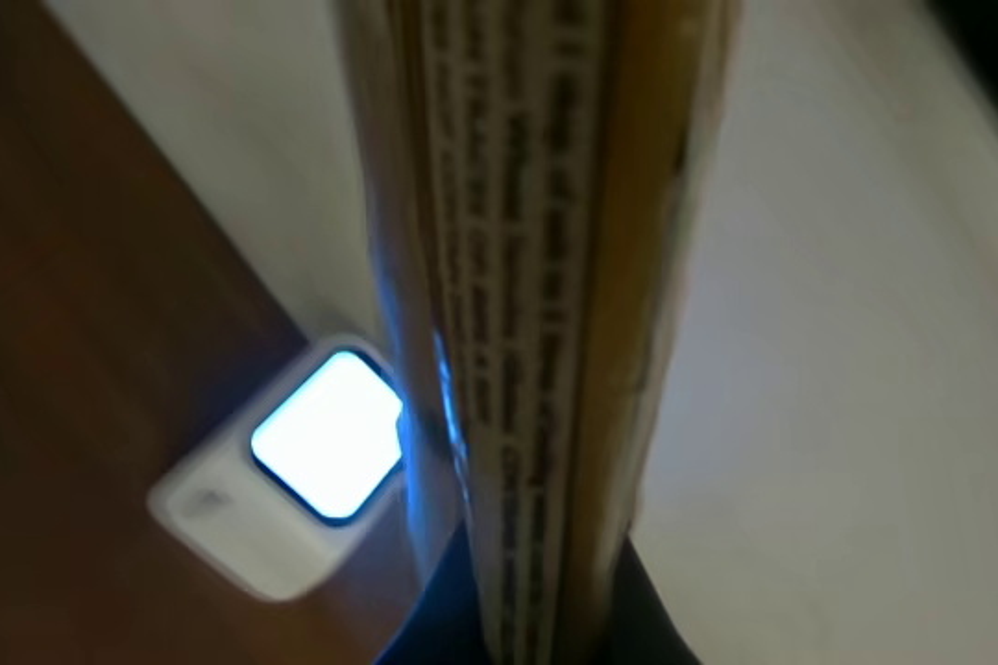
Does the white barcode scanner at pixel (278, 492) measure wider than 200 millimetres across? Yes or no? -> no
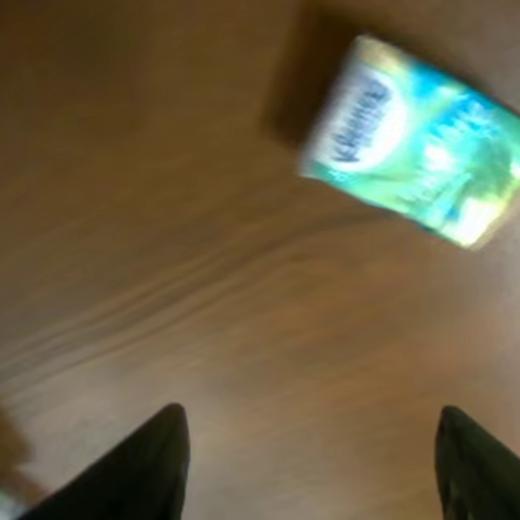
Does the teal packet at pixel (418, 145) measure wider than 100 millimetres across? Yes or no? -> no
